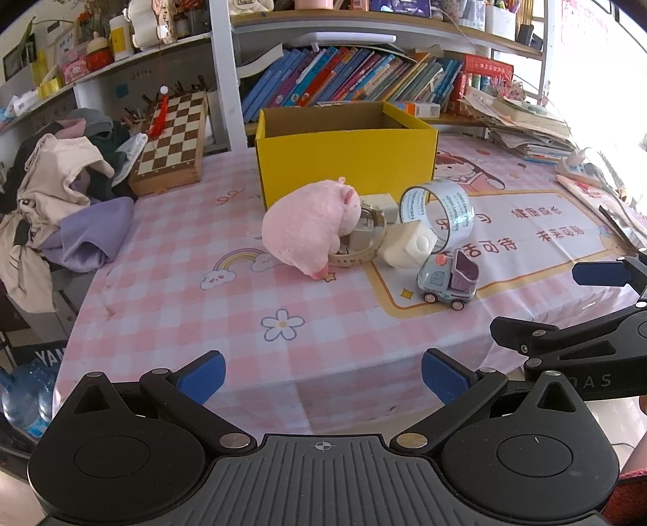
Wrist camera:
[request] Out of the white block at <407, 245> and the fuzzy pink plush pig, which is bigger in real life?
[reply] The fuzzy pink plush pig
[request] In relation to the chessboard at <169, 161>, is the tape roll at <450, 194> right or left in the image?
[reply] Right
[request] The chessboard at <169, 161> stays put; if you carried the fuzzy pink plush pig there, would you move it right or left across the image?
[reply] Left
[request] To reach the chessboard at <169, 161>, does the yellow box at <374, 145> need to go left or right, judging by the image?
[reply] Left
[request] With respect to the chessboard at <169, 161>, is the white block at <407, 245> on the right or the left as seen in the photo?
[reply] Right
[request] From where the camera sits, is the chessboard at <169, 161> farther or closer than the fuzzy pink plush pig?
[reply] Farther
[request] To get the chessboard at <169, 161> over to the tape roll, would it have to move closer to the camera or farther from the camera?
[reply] Closer
